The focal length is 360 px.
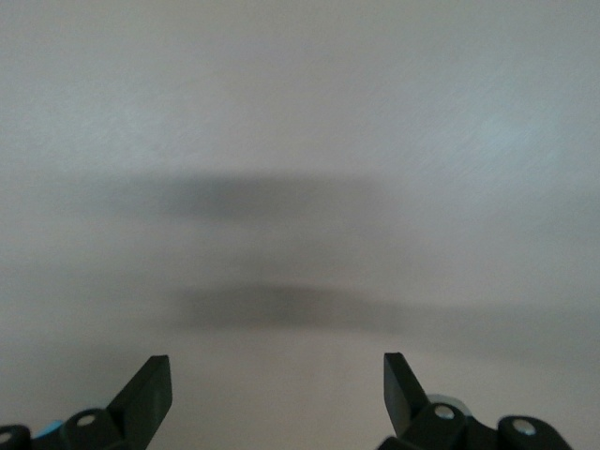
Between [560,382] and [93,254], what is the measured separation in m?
0.348

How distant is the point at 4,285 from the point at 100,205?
0.393 feet

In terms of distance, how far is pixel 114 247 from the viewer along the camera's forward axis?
0.279 meters

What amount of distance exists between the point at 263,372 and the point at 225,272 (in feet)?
0.269

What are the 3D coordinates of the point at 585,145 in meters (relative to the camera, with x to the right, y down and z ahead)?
(0.169, -0.048, 0.214)

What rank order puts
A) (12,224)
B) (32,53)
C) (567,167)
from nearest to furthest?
(567,167), (32,53), (12,224)

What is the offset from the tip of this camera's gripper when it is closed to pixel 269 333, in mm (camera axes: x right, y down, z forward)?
(-13, 19, 104)

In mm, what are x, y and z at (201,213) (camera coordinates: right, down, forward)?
(-73, -10, 263)

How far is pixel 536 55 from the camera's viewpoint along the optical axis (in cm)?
21.2

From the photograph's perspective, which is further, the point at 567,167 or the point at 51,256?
the point at 51,256

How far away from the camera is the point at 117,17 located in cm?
25.2

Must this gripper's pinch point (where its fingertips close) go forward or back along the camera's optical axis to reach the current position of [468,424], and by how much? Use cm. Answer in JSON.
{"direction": "back", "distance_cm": 6.3}

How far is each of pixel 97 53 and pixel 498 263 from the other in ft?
1.027

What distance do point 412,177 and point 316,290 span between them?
0.100 metres

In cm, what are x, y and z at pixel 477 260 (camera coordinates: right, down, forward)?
(11.4, 2.2, 23.5)

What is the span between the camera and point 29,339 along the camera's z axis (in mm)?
306

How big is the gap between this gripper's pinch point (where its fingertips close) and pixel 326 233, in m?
0.105

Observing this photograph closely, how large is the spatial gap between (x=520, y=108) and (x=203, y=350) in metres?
0.274

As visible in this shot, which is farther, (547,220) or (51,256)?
(51,256)

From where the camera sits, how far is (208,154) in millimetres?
256

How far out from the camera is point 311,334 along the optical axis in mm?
262

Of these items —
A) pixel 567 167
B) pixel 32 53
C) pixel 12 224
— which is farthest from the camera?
pixel 12 224

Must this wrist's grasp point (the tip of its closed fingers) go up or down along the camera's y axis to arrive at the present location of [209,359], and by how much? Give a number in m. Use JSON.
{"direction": "down", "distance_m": 0.043}

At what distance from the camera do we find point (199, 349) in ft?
0.919

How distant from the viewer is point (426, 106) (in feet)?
0.743

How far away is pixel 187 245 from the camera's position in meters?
0.269

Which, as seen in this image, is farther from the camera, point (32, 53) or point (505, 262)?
point (32, 53)
